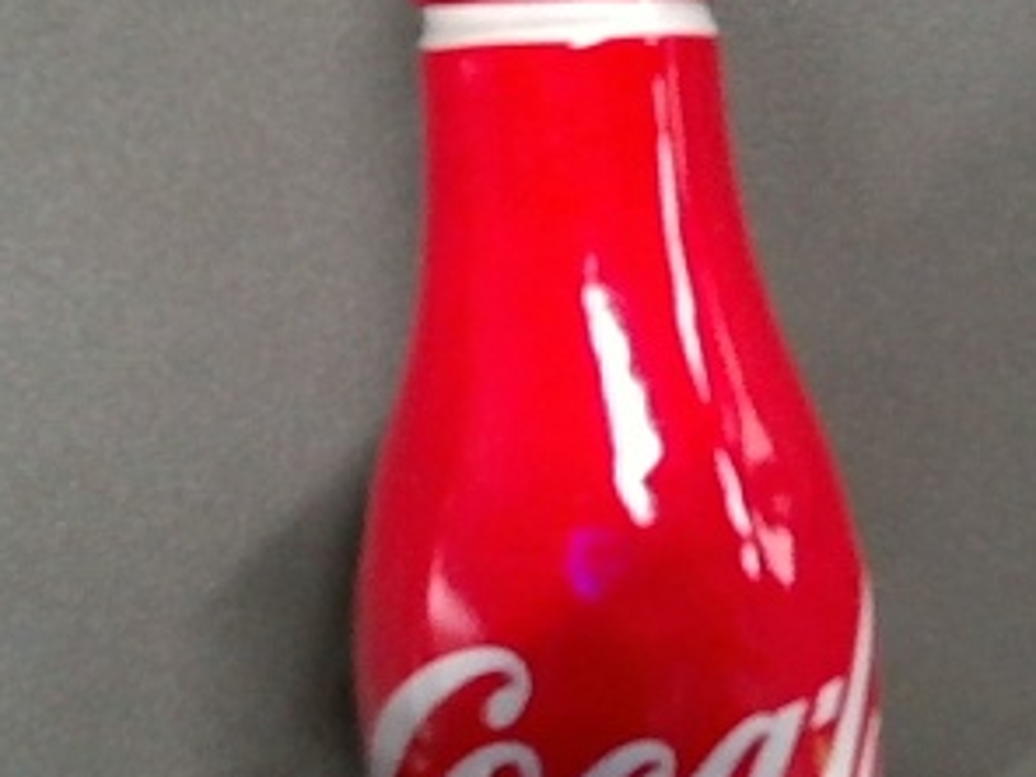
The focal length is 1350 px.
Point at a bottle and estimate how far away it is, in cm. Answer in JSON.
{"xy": [617, 694], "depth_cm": 11.1}
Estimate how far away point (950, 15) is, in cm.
15.4
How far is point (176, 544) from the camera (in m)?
0.152
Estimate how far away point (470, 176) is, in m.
0.119
